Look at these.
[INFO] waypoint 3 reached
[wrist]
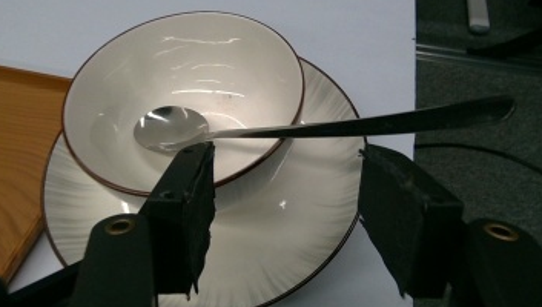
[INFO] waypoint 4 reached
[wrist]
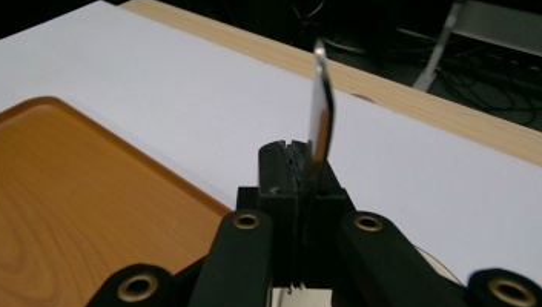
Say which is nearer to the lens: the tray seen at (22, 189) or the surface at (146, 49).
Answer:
The tray seen at (22, 189).
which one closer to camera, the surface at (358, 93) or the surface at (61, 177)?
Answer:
The surface at (61, 177).
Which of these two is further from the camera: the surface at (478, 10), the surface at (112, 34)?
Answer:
The surface at (478, 10).
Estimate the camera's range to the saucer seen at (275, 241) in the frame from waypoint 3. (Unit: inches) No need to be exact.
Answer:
About 7 inches.
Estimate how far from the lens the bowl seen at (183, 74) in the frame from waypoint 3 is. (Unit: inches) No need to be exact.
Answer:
About 8 inches.
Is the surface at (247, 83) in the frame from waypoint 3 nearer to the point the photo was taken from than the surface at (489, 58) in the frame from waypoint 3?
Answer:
Yes.
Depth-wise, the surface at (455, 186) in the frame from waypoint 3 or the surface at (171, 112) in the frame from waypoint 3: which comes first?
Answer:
The surface at (171, 112) in the frame from waypoint 3.
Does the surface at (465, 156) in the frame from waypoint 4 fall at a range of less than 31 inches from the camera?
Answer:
Yes.
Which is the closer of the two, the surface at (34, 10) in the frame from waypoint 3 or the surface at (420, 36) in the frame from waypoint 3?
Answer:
The surface at (34, 10) in the frame from waypoint 3.
